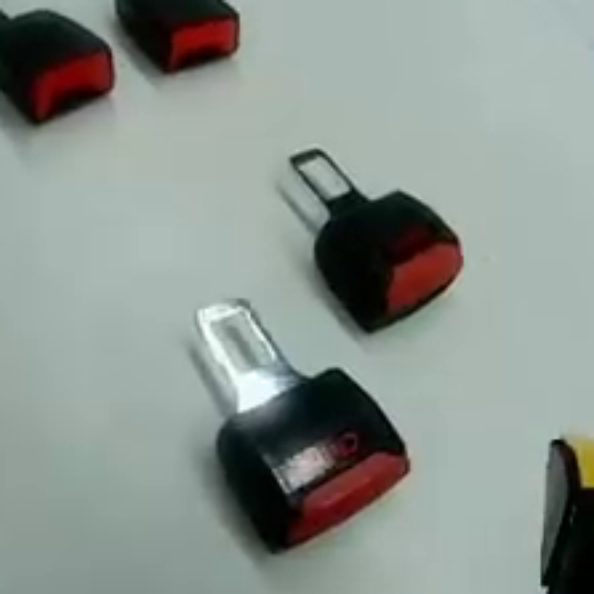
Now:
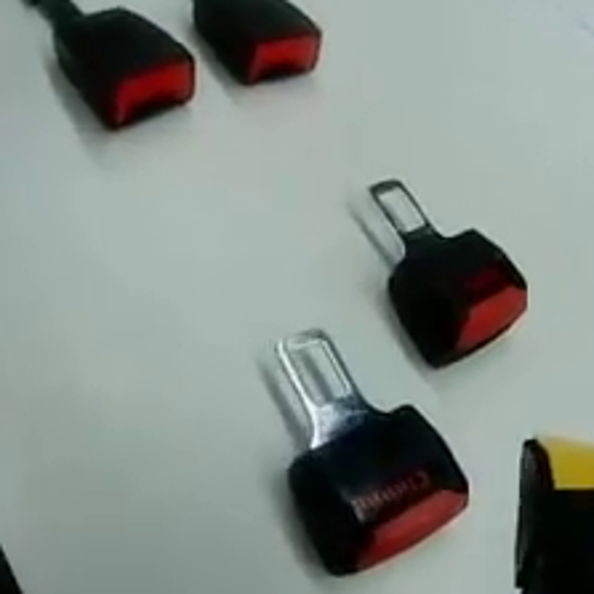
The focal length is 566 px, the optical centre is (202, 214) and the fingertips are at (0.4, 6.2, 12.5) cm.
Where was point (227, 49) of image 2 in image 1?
[147, 39]
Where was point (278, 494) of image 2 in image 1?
[206, 466]
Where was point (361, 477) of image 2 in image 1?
[287, 443]
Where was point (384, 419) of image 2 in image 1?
[310, 384]
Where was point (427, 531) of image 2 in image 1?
[366, 499]
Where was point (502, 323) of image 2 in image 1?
[437, 283]
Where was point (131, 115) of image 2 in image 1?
[53, 109]
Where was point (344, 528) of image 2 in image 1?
[275, 498]
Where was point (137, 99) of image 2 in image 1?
[57, 92]
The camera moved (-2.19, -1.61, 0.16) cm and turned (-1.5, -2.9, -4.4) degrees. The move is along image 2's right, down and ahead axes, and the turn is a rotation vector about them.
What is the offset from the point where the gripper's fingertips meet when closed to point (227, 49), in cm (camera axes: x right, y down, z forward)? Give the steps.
Same point in image 1: (147, 39)
Lens distortion: too large to triangulate
Depth ≈ 31.2 cm
Right of the camera ≈ 1.5 cm
Down from the camera ≈ -9.4 cm
Offset = (right, down, depth) - fingertips = (1.5, -9.4, 31.2) - (0.4, 6.2, 12.5) = (1.1, -15.6, 18.7) cm
Would the fingertips close on that exact spot? no
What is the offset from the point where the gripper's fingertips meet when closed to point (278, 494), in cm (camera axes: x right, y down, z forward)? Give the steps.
Same point in image 1: (206, 466)
Lens distortion: too large to triangulate
Depth ≈ 18.0 cm
Right of the camera ≈ 2.7 cm
Down from the camera ≈ 9.8 cm
Offset = (right, down, depth) - fingertips = (2.7, 9.8, 18.0) - (0.4, 6.2, 12.5) = (2.3, 3.6, 5.5) cm
Would the fingertips close on that exact spot? no
